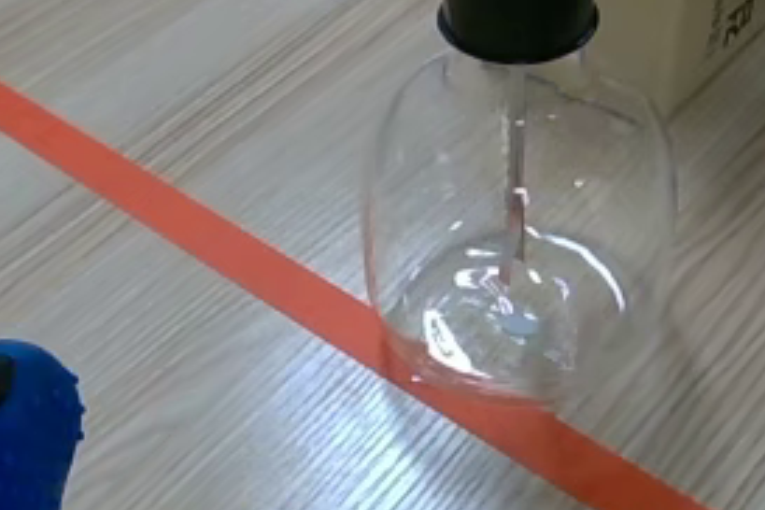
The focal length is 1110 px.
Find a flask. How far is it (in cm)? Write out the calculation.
Position in the image: (522, 175)
Opposite edges: (400, 90), (665, 136)
Span in the image = sqrt((665 - 400)**2 + (136 - 90)**2) = 269 px
True span ~ 7.6 cm
Distance from the camera = focal length * true span / span in the image = 1110 * 7.6 / 269 = 31.4 cm
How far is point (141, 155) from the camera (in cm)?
43.0
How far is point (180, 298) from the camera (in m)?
0.38
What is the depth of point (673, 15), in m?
0.39
